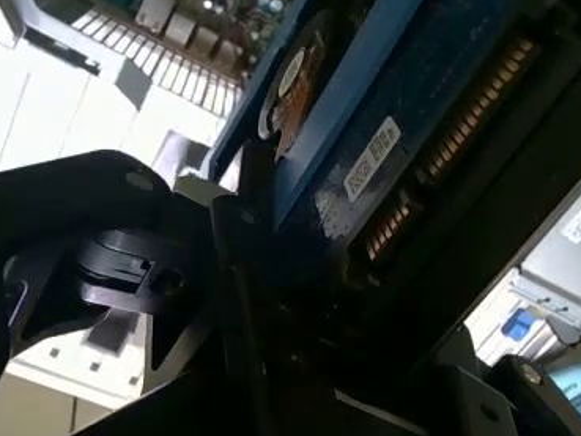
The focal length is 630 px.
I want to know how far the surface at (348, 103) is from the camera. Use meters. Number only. 0.124
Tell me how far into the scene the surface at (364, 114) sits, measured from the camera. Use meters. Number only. 0.120
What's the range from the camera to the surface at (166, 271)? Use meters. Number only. 0.109
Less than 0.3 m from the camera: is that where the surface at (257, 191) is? yes
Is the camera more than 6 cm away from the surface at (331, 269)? yes
